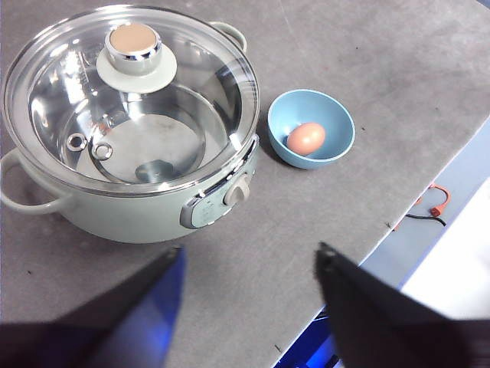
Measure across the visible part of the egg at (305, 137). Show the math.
Physical size ≈ 4.0 cm
Edge pixels: (298, 126), (314, 150)
Apparent size = √((314 - 298)² + (150 - 126)²) = 29 px
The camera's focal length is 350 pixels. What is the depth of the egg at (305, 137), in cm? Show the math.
Distance from the camera = focal length · physical size / apparent size = 350 · 4.0 / 29 = 48.3 cm
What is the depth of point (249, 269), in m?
0.41
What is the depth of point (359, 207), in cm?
47.4
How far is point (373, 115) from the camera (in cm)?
55.7
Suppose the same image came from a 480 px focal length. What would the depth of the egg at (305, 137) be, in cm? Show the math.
Distance from the camera = focal length · physical size / apparent size = 480 · 4.0 / 29 = 66.2 cm
